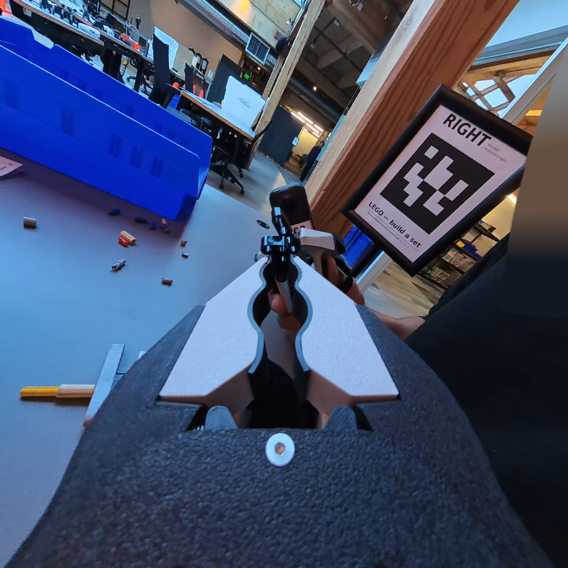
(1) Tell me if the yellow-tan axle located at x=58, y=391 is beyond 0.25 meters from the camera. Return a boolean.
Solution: false
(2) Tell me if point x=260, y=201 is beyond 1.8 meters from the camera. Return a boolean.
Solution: true
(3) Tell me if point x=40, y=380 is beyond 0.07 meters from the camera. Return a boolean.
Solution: true
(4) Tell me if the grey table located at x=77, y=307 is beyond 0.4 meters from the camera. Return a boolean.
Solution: false
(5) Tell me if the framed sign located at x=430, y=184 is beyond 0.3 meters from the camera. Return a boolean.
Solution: true
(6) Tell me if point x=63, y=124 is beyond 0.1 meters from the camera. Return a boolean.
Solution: true
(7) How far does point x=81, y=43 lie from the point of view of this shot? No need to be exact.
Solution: 2.58 meters
